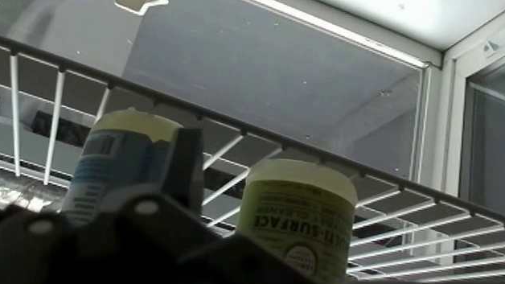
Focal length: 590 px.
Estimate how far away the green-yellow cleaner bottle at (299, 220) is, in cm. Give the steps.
True size ≈ 6.4 cm
Opposite edges: (239, 210), (351, 230)
Size in pixels = √((351 - 239)² + (230 - 210)²) = 114 px
Distance from the camera = focal length · true size / size in pixels = 590 · 6.4 / 114 = 33.1 cm
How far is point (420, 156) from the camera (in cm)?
74.5
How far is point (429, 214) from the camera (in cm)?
38.0
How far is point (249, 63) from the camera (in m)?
0.798
